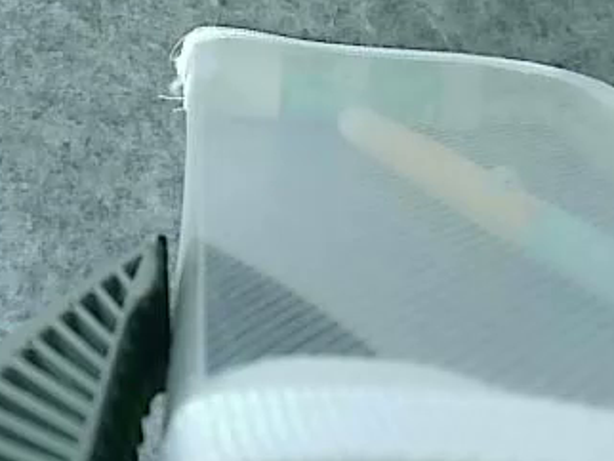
closest to cam between the spot at (61, 421) and the spot at (277, 92)? Answer in JSON. -> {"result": "spot at (61, 421)"}
I'm wondering how far the spot at (281, 460) is from the spot at (63, 242). [cm] No need to be exact. Answer in JSON. -> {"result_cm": 20}
The spot at (71, 189) is how far from the camera, in cm? No need to be exact. Answer in JSON. -> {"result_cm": 28}
Tell me which of the spot at (290, 4) and the spot at (281, 460) sits nearer to the lens. Answer in JSON. -> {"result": "spot at (281, 460)"}
What depth would a depth sensor at the camera report for the spot at (105, 458), in cm? No need to be exact. Answer in JSON. -> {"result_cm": 10}
The spot at (63, 242) is how far from the camera, in cm? No need to be exact. Answer in JSON. -> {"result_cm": 28}
Distance of the spot at (277, 92) relative to the spot at (71, 189), in cm? No need to be exact. Answer in JSON. -> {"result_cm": 8}
I want to know how far the spot at (290, 4) is from the spot at (105, 458). [cm] No need to be exact. Answer in JSON. -> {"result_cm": 22}
